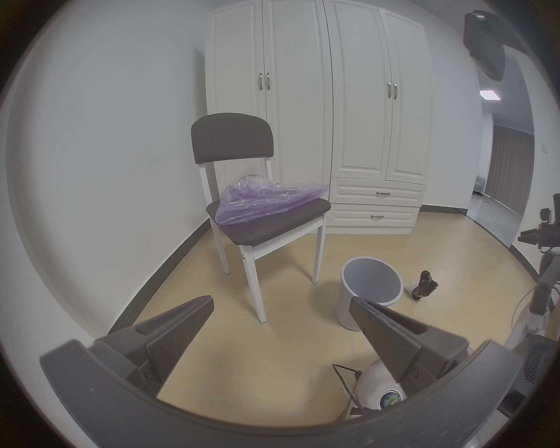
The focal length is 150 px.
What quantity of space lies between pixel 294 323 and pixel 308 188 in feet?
1.806

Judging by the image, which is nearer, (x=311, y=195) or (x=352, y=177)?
(x=311, y=195)

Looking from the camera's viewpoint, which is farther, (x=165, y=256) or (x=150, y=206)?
(x=165, y=256)

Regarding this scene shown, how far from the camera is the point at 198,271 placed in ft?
2.740

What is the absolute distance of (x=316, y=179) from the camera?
3.135ft

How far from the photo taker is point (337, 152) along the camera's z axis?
85.6 cm

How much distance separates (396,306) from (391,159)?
0.890m

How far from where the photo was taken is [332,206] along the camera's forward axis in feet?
3.391

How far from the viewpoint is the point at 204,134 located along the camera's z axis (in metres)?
0.500

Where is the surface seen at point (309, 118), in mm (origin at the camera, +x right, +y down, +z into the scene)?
(177, -632, 778)

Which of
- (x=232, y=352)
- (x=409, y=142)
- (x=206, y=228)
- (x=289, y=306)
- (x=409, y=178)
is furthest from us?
(x=206, y=228)

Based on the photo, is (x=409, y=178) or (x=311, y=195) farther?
(x=409, y=178)

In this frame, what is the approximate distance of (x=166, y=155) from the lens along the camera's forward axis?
2.470ft

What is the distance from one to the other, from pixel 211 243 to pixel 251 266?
0.820 meters

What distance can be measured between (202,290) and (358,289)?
2.535 feet

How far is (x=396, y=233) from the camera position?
3.531 feet

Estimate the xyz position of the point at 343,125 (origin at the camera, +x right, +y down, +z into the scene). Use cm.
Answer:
(38.4, -60.1, 77.0)

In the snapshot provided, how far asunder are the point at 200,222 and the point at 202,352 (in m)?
0.967

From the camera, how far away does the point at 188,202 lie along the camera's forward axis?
3.336 ft

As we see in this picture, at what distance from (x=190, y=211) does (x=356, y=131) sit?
4.163 ft

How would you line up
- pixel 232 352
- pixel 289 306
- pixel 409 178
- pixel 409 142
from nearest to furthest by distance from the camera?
pixel 232 352 < pixel 289 306 < pixel 409 142 < pixel 409 178

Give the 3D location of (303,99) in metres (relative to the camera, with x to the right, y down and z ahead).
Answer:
(0.138, -0.735, 0.723)

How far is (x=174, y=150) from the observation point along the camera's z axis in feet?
2.688
